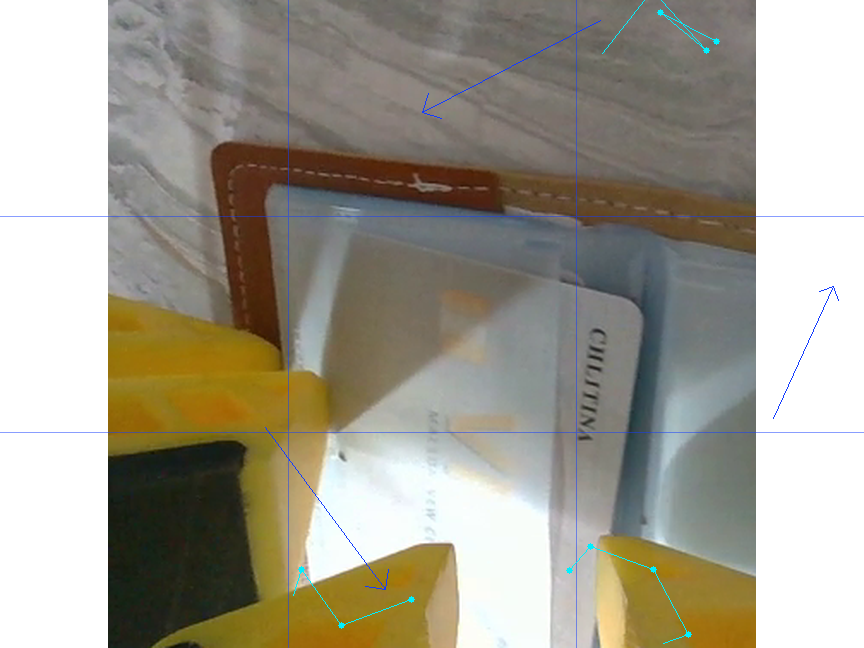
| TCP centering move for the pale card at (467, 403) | 0.009 m to the left, then 0.015 m up. |
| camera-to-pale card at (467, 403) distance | 0.105 m. |
